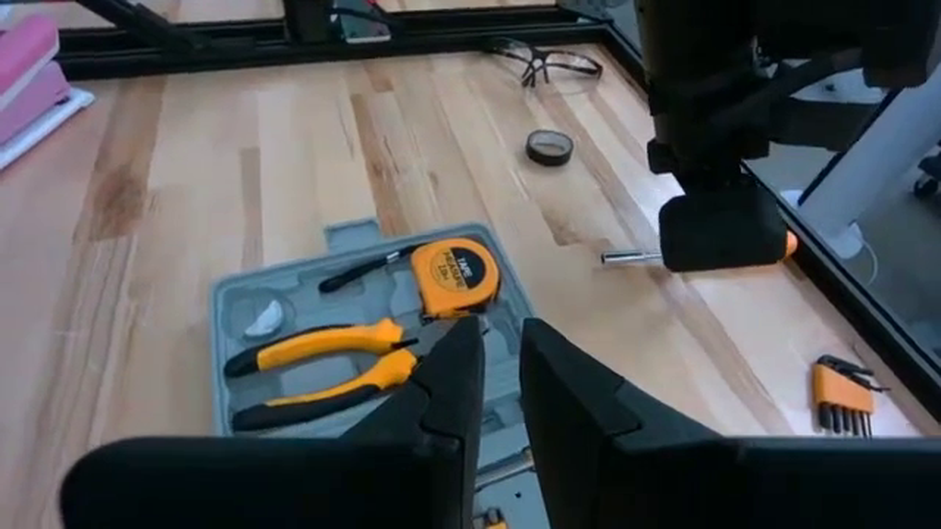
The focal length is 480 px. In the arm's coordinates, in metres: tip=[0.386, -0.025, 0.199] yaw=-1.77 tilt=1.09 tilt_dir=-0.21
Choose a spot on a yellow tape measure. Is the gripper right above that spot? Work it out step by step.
Yellow tape measure: at (458, 271)
Where the gripper would land: below the picture
Offset right in the picture ≈ -0.014 m
Offset up in the picture ≈ 0.166 m
Picture right, in the arm's axes = (cos(yaw), sin(yaw)) = (cos(-1.77), sin(-1.77)) = (-0.198, -0.980)
Picture up, in the arm's axes = (-sin(yaw), cos(yaw)) = (0.980, -0.198)
Move = offset right × picture right + offset up × picture up = -0.014 × (-0.198, -0.980) + 0.166 × (0.980, -0.198) = (0.165, -0.019) m
Goal = tip + move = (0.386, -0.025) + (0.165, -0.019) = (0.551, -0.044) m
Length of the move = √(0.165² + (-0.019)²) = 0.166 m
Lined up (within 0.02 m)? 0.166 ≥ 0.02, so no
